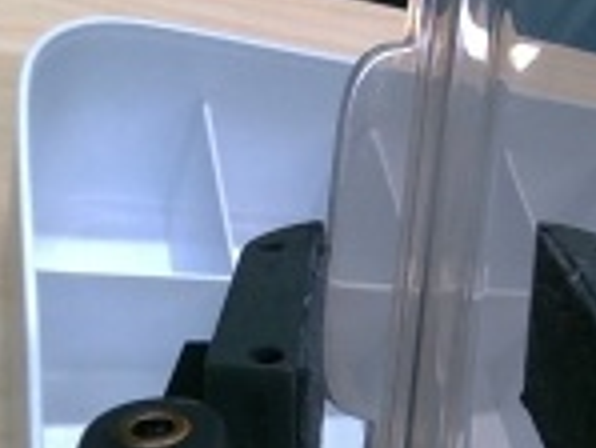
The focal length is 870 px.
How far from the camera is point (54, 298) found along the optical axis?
0.247 meters

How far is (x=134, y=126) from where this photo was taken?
0.992ft

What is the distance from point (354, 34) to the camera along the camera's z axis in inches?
17.88

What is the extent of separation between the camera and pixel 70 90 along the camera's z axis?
278 millimetres

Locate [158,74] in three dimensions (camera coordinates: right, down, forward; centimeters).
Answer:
(-4.4, -4.8, 29.0)

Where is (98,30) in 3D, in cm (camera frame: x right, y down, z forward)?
(-5.8, -5.6, 26.7)

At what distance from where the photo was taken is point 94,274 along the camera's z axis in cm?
24.2

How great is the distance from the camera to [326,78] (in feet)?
1.005

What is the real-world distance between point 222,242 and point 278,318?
0.597 feet

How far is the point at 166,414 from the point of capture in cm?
7.5

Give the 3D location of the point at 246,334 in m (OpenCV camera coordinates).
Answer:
(-0.005, 0.011, 0.085)

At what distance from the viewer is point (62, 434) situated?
26.6cm

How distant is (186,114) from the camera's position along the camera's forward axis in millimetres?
304

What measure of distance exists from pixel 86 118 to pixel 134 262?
0.178 feet
